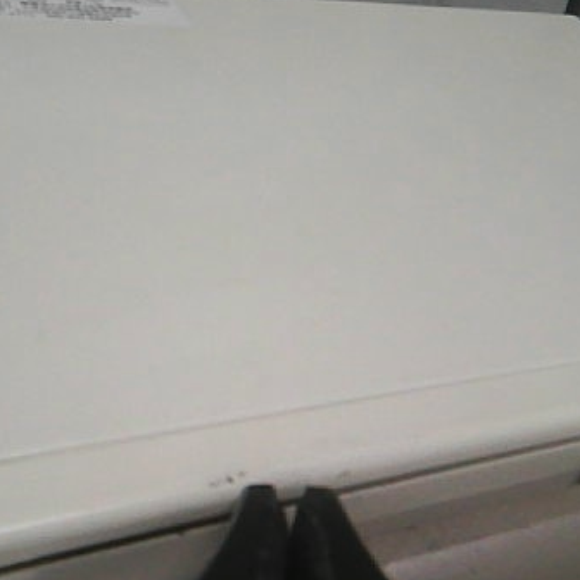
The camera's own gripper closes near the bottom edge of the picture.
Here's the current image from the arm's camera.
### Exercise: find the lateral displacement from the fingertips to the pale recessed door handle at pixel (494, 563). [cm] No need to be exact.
My estimate is 3 cm to the right.

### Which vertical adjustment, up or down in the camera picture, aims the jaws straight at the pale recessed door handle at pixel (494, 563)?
Down.

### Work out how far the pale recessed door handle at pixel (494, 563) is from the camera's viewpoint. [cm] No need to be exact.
About 13 cm from the camera.

